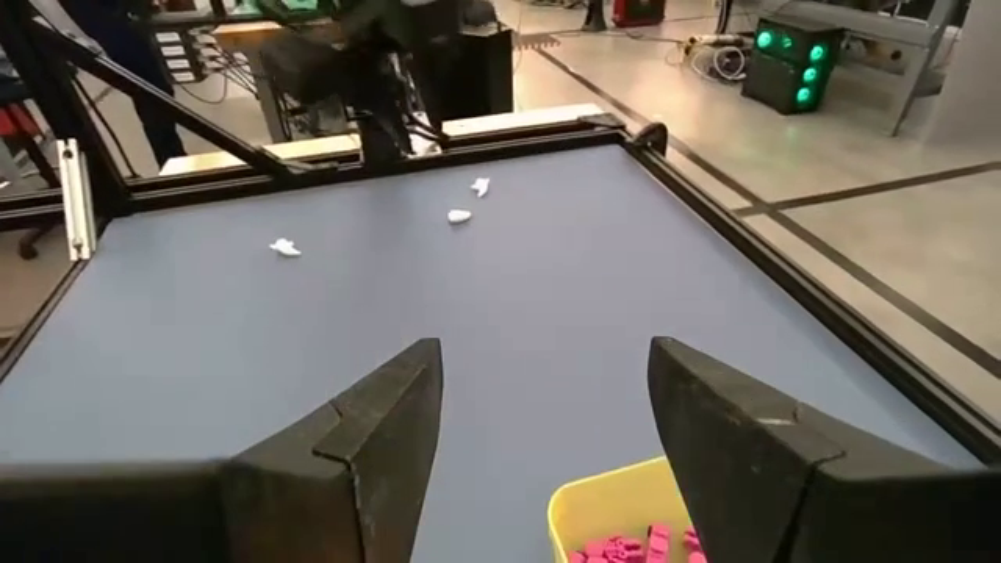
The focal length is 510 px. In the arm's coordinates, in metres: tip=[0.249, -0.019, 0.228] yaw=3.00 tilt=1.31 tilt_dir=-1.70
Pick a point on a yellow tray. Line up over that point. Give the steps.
Yellow tray: pixel (606, 505)
Going straight down, the gripper lands: below the image
Gap right in the image ≈ 0.040 m
Gap up in the image ≈ 0.082 m
Image right, in the arm's axes = (cos(yaw), sin(yaw)) = (cos(3.00), sin(3.00)) = (-0.990, 0.141)
Image up, in the arm's axes = (-sin(yaw), cos(yaw)) = (-0.141, -0.990)
Move = gap right · image right + gap up · image up = 0.040 · (-0.990, 0.141) + 0.082 · (-0.141, -0.990) = (-0.051, -0.076) m
Target = tip + move = (0.249, -0.019) + (-0.051, -0.076) = (0.198, -0.095) m
Length of the move = √((-0.051)² + (-0.076)²) = 0.092 m
Lined up before moving (within 0.02 m)? 0.092 ≥ 0.02, so no
